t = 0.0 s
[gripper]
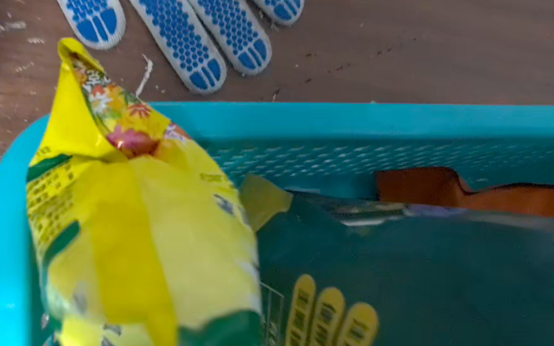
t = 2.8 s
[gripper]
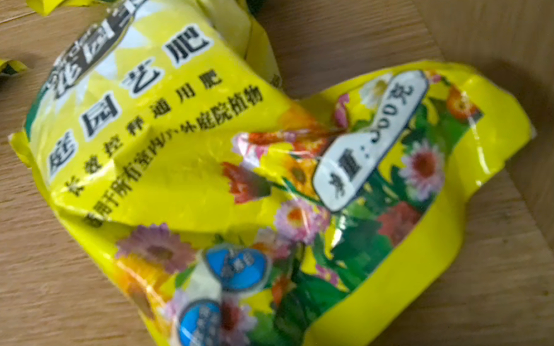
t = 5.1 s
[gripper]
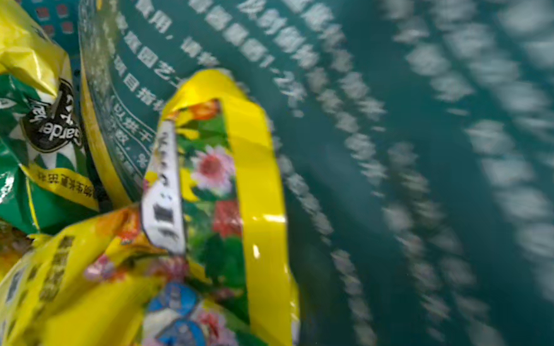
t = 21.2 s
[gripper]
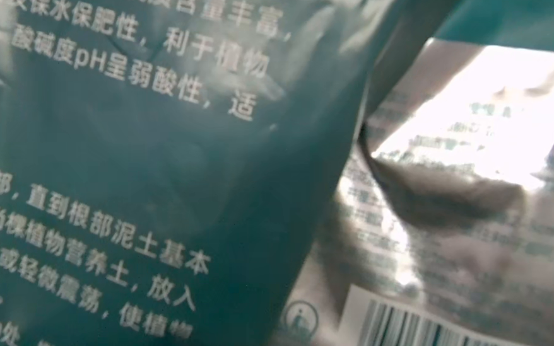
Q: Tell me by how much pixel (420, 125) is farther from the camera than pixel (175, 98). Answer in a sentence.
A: Depth-wise, pixel (420, 125) exceeds pixel (175, 98) by 0.022 metres.
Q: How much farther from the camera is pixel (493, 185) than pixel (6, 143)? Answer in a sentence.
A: With pixel (6, 143) set to zero depth, pixel (493, 185) sits at 0.026 metres.
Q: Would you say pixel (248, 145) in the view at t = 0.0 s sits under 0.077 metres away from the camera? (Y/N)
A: N
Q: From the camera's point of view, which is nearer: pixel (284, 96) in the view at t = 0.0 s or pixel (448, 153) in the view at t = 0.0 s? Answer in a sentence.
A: Of the two, pixel (284, 96) in the view at t = 0.0 s and pixel (448, 153) in the view at t = 0.0 s, the one nearest the camera is pixel (448, 153) in the view at t = 0.0 s.
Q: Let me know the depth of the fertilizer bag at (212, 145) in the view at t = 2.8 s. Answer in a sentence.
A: The depth of the fertilizer bag at (212, 145) in the view at t = 2.8 s is 0.109 metres.
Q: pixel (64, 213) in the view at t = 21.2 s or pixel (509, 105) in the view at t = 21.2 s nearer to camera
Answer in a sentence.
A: Between pixel (509, 105) in the view at t = 21.2 s and pixel (64, 213) in the view at t = 21.2 s, the nearer to the camera turns out to be pixel (64, 213) in the view at t = 21.2 s.
